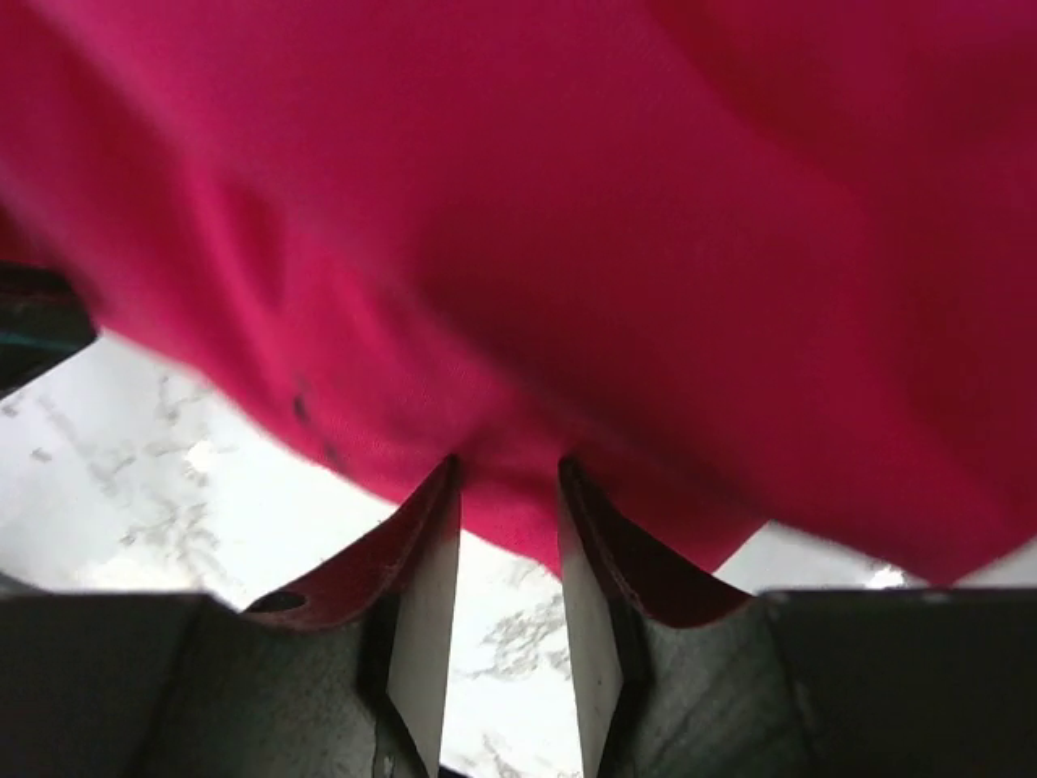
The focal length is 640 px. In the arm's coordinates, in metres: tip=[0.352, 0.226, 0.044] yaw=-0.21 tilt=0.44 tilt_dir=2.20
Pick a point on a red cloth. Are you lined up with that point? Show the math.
Red cloth: pixel (707, 247)
Where the gripper would land: (512, 468)
Offset right in the picture ≈ 0.037 m
Offset up in the picture ≈ 0.062 m
Picture right, in the arm's axes = (cos(yaw), sin(yaw)) = (cos(-0.21), sin(-0.21)) = (0.978, -0.208)
Picture up, in the arm's axes = (-sin(yaw), cos(yaw)) = (0.208, 0.978)
Move = offset right * picture right + offset up * picture up = 0.037 * (0.978, -0.208) + 0.062 * (0.208, 0.978) = (0.049, 0.053) m
New position = tip + move = (0.352, 0.226) + (0.049, 0.053) = (0.401, 0.279) m
Length of the move = sqrt(0.049^2 + 0.053^2) = 0.072 m
Lined up (within 0.02 m)? 0.072 >= 0.02, so no
